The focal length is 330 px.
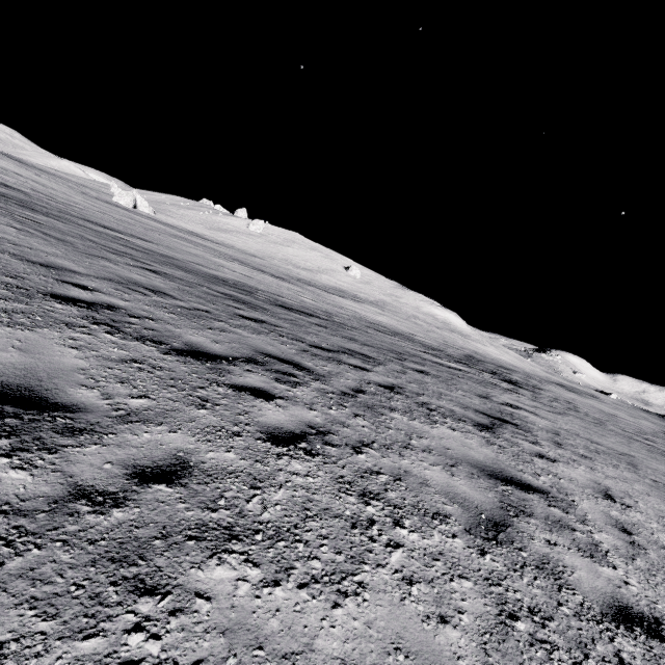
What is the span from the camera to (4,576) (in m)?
1.40

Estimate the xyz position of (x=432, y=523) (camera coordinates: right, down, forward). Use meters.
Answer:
(0.89, 1.70, 2.96)

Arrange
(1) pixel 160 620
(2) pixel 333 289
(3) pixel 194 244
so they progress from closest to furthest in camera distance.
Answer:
1. (1) pixel 160 620
2. (3) pixel 194 244
3. (2) pixel 333 289

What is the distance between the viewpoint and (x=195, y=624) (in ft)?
4.91

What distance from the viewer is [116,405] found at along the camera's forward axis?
2875 mm

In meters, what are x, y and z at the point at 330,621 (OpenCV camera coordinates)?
(-0.01, 1.52, 1.75)

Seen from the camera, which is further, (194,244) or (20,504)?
(194,244)

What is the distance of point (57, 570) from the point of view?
150 centimetres

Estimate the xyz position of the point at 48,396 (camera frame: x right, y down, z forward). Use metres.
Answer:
(-2.26, 0.51, 2.65)

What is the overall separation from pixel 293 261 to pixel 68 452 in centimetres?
6395

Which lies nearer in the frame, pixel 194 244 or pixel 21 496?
pixel 21 496

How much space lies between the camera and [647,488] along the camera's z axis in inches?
284

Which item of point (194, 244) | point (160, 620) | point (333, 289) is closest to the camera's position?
point (160, 620)

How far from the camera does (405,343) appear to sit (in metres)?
18.8

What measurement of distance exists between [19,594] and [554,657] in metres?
2.91

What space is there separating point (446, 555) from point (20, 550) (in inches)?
105

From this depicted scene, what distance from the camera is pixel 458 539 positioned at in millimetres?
2873

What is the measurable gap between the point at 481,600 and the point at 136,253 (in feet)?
47.7

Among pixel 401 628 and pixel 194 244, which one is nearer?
pixel 401 628

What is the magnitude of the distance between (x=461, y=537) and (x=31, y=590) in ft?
9.61

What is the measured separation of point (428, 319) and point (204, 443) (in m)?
63.5

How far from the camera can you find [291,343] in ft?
25.7

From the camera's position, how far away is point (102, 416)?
2.67 m
